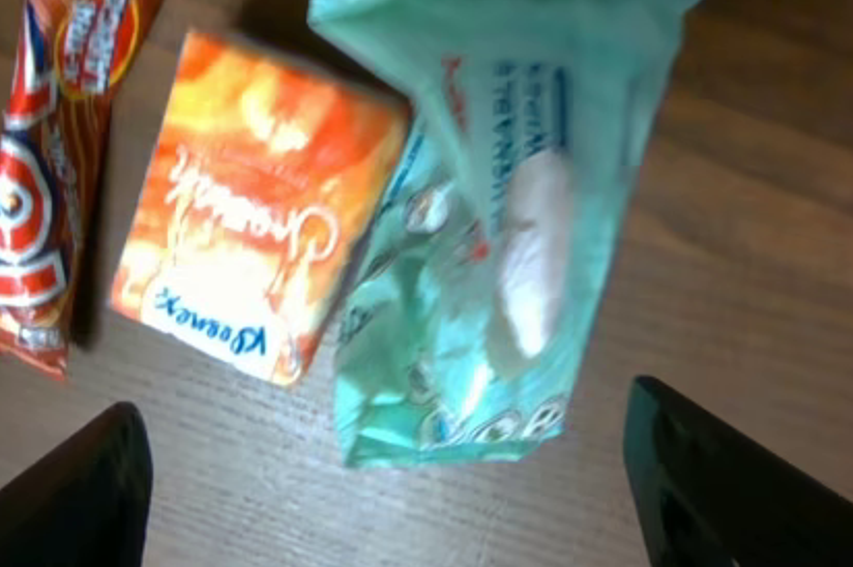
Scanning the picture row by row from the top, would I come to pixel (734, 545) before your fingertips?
no

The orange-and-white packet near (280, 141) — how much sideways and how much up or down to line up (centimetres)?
left by 2.0 cm; up by 2.2 cm

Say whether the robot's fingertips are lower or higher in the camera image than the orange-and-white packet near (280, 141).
lower

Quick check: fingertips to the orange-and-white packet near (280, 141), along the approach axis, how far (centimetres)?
~6.9 cm

